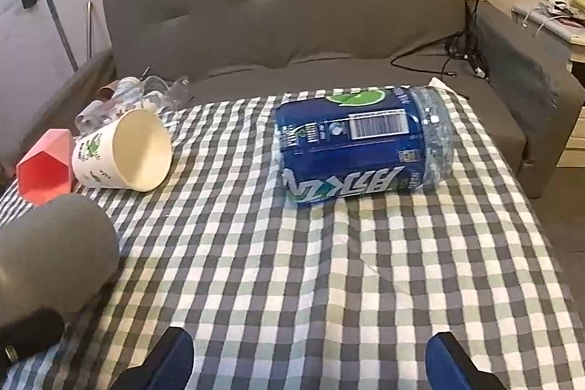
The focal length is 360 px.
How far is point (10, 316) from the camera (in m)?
0.115
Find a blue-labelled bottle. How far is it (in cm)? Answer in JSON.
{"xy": [390, 138], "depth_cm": 20.9}
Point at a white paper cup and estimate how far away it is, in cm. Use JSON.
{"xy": [127, 154], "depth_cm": 26.8}
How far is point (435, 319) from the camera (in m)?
0.181
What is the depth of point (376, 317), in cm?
18.8
